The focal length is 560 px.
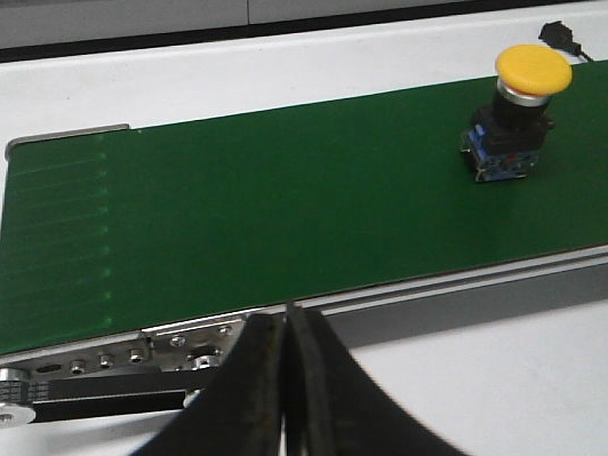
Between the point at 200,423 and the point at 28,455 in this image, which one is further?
the point at 28,455

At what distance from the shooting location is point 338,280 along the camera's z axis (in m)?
0.301

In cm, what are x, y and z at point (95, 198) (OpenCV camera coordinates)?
(-12.4, -1.8, 33.0)

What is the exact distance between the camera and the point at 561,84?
29.1 centimetres

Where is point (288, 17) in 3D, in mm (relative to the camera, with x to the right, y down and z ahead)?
(-15, -207, 551)

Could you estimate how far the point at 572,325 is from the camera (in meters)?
0.368

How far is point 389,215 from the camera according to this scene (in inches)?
12.92

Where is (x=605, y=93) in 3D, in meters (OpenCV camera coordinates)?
(0.208, -0.093, 0.398)

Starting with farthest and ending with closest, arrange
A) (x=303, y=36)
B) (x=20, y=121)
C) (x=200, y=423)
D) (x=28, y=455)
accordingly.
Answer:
(x=303, y=36), (x=20, y=121), (x=28, y=455), (x=200, y=423)

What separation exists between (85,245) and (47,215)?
0.111 ft

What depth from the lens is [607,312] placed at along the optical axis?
0.375 m

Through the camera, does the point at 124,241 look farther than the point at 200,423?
Yes

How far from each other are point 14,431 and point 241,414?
11.74 inches

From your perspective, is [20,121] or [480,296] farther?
[20,121]

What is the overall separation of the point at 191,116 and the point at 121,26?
0.125m

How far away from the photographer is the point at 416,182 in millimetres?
345

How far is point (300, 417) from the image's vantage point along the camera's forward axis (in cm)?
9.7

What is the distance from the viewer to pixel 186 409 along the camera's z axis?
0.258 feet

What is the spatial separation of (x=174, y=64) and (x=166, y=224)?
25.2 cm

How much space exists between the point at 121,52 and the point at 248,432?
0.523 m

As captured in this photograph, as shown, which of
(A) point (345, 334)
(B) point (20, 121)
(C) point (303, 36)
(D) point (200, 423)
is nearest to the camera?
(D) point (200, 423)

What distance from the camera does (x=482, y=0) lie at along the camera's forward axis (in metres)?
0.590

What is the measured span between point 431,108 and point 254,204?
0.145m
